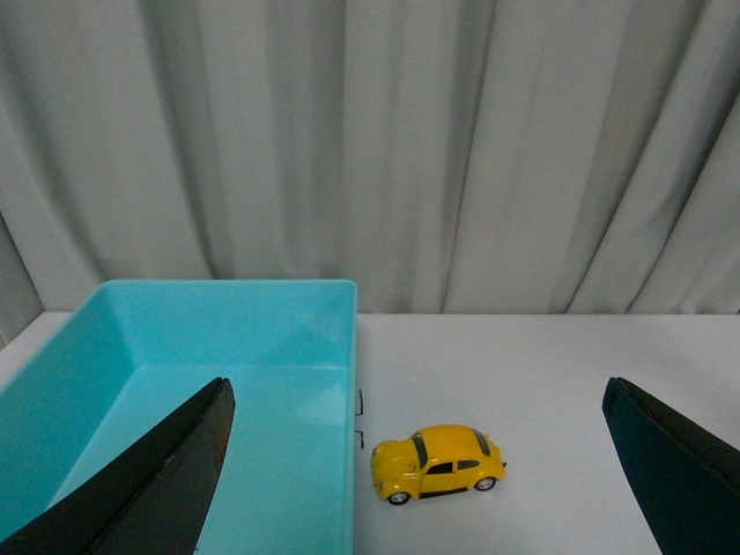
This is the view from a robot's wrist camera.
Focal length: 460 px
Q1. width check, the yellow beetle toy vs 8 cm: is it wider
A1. no

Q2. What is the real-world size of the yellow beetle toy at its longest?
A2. Best guess, 10.4 cm.

